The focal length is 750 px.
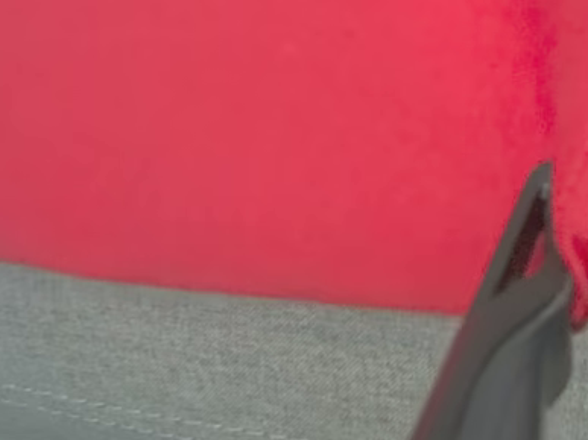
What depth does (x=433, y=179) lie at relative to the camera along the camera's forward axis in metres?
0.163

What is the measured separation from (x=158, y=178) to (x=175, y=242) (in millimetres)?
16

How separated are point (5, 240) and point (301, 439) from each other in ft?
0.312

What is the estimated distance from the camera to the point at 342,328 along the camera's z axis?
0.631 feet

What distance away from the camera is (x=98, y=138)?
0.686 ft

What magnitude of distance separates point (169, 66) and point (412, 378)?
0.313 feet

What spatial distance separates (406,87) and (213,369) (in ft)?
0.309

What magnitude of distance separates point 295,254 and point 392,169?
32mm

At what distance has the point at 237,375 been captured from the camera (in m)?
0.214

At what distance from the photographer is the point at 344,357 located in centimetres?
19.4

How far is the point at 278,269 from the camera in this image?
19.0 centimetres

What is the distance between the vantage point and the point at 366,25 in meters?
0.172

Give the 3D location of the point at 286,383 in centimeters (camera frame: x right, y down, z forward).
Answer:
(-0.1, 4.1, 20.6)

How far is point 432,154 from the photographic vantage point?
0.534 ft

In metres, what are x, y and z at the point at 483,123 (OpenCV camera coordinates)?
(0.038, -0.020, 0.155)

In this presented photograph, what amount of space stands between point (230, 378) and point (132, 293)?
0.115 feet

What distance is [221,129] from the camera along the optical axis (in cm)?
19.1

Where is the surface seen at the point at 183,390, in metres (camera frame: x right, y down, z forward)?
(-0.027, 0.044, 0.224)
